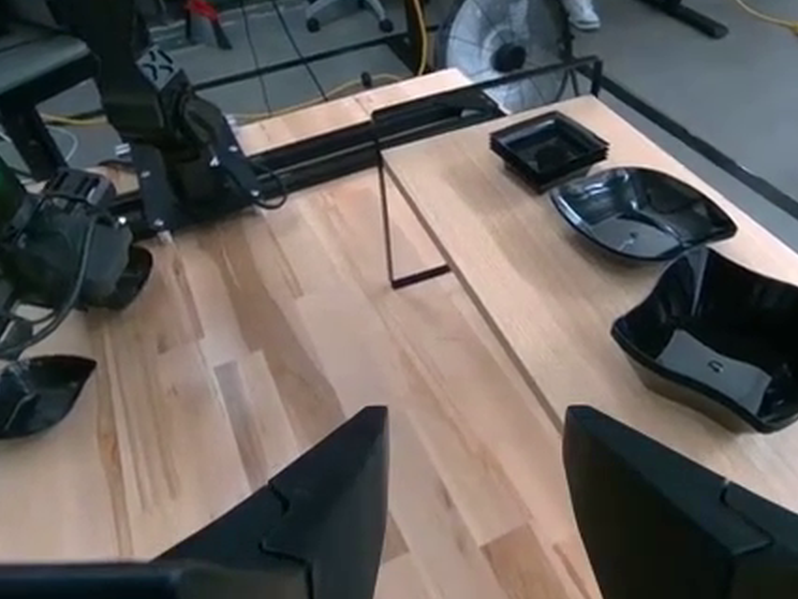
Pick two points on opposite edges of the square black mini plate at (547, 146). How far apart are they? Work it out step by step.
Physical size ≈ 6.2 cm
Edges: (510, 166), (586, 130)
Size in pixels = √((586 − 510)² + (166 − 130)²) = 84 px
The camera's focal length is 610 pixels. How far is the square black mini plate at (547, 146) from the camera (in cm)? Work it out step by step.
Depth = focal length × physical size ÷ size in pixels = 610 × 6.2 ÷ 84 = 45.0 cm
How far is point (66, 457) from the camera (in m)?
0.486
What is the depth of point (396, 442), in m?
0.477
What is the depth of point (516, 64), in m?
2.078
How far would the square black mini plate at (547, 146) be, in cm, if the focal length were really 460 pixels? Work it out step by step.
Depth = focal length × physical size ÷ size in pixels = 460 × 6.2 ÷ 84 = 34.0 cm
